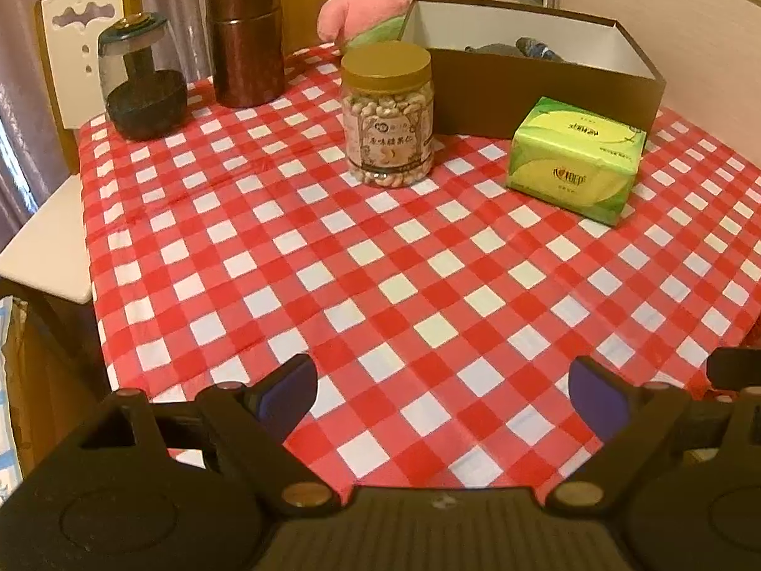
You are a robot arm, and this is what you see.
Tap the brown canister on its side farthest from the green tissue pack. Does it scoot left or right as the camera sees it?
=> Right
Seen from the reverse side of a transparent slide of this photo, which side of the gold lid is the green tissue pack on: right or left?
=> Left
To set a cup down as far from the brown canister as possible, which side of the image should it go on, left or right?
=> Right
